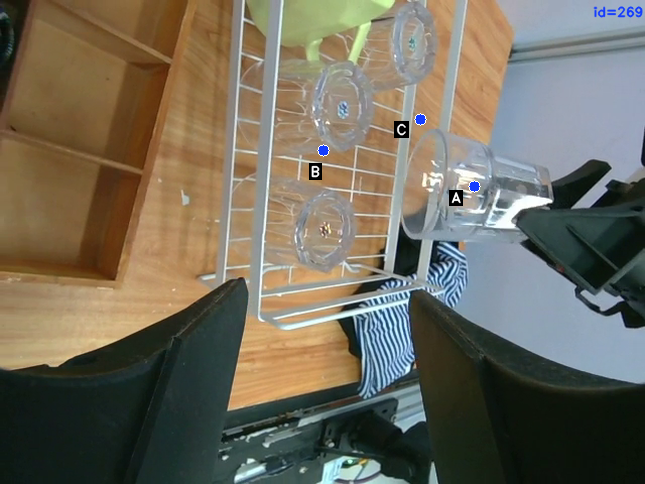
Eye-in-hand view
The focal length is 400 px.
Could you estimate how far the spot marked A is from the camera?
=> 10.5 inches
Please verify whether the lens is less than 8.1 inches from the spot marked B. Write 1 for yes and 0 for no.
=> 0
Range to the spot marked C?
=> 24.2 inches
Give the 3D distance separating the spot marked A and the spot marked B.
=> 4.7 inches
